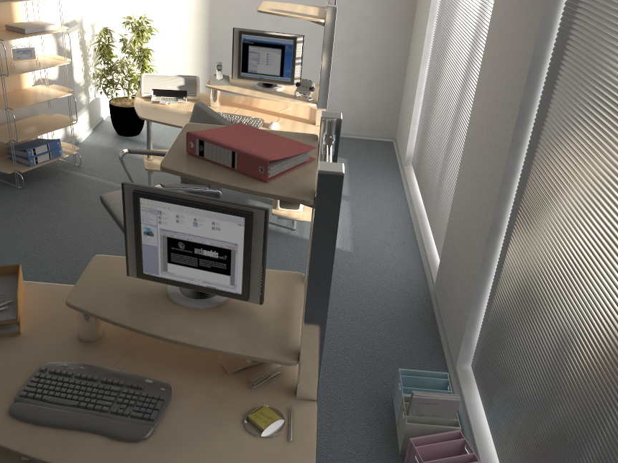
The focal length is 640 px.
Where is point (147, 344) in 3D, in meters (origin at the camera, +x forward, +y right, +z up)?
(2.33, -0.59, -0.41)

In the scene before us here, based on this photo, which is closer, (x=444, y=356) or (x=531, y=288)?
(x=531, y=288)

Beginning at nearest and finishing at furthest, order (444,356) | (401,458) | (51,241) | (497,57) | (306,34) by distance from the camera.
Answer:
(401,458)
(497,57)
(444,356)
(51,241)
(306,34)

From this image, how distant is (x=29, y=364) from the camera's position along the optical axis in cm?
219

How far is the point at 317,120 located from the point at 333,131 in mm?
2441

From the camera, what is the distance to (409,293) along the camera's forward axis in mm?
4102

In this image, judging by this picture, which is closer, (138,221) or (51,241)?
(138,221)

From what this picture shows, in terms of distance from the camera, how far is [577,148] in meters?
2.27

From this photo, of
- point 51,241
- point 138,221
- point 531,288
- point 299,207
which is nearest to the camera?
point 138,221

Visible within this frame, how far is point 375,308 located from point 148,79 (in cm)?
244

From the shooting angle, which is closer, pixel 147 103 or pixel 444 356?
pixel 444 356

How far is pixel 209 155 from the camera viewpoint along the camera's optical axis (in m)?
1.96

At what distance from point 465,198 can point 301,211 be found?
147cm

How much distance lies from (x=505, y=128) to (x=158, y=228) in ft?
5.42

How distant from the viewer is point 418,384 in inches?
123

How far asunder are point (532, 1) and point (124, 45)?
3.96 metres

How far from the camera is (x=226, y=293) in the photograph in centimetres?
225

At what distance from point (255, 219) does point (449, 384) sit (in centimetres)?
152

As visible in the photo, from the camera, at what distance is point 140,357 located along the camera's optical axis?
7.43 feet

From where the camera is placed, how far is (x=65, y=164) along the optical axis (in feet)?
17.7

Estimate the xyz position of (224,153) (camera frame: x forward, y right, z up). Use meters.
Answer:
(1.92, -0.26, 0.24)

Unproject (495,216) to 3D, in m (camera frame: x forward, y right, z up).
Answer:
(2.99, 0.88, 0.07)

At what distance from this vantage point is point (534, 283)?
2577 mm
